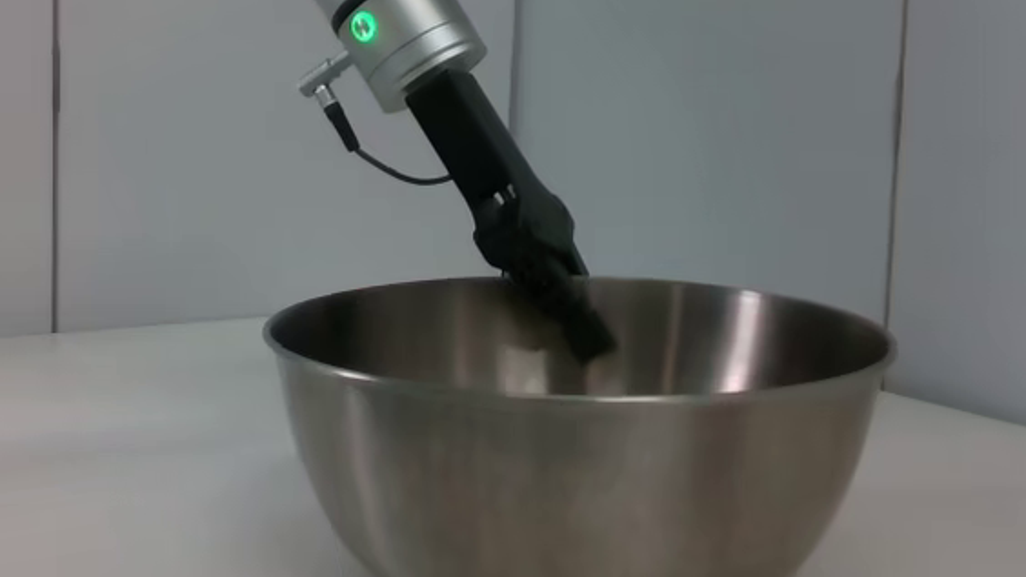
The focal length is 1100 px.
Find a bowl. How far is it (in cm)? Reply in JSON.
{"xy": [648, 490], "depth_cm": 33.2}
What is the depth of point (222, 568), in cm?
43.9
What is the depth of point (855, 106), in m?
0.742
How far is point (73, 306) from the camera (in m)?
0.840
